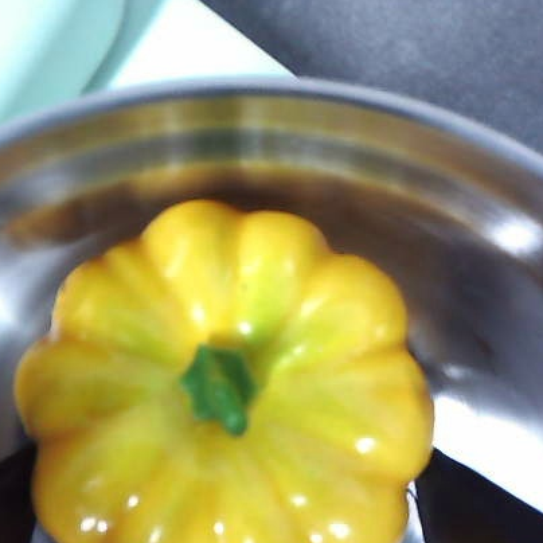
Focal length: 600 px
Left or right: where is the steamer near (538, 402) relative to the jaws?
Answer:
right
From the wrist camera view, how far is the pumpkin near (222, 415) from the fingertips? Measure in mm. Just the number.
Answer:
35
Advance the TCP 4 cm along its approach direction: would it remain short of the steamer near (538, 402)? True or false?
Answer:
false
